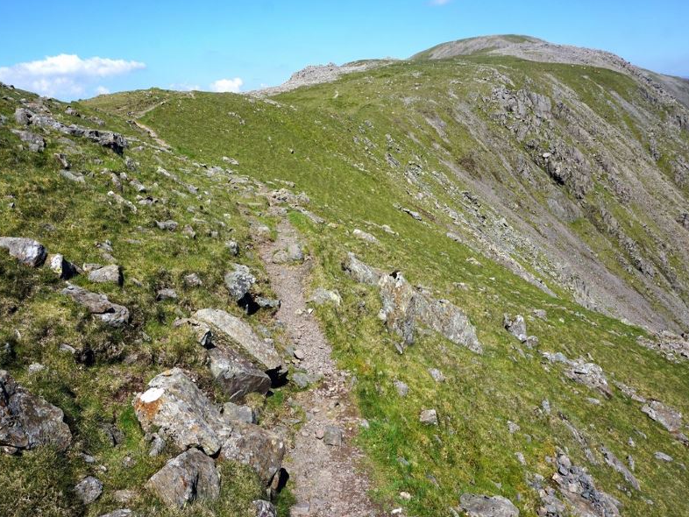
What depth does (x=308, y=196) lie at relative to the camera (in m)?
45.7

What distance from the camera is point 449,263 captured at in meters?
44.6

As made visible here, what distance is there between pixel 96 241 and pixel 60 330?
7.06 metres

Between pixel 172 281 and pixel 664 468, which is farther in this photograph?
pixel 664 468

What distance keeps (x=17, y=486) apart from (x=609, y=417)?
33533 millimetres

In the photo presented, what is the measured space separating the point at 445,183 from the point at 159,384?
68516 millimetres

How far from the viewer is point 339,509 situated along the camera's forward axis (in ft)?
43.1

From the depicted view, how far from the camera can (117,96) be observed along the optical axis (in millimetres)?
67322

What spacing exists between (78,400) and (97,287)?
5.63 metres

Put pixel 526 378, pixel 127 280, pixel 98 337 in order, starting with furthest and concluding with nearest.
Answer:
pixel 526 378
pixel 127 280
pixel 98 337

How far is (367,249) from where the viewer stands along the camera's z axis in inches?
1406

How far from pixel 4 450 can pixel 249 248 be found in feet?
64.1

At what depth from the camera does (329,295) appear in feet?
79.9

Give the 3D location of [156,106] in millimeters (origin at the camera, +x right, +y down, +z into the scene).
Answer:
(-28411, -22891, 58579)

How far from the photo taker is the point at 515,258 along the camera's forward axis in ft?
206

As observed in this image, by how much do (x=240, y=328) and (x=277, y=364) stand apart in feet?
8.08

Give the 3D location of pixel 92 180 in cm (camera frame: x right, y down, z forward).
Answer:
(-1595, -495, 2426)

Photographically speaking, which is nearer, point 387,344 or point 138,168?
point 387,344

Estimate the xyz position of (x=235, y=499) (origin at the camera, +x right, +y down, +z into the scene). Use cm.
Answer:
(-324, 715, 1138)

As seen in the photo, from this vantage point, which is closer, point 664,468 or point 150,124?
point 664,468

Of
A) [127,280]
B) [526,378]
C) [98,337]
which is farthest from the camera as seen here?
[526,378]

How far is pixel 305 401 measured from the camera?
1767cm

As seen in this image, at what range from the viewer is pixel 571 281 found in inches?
2718
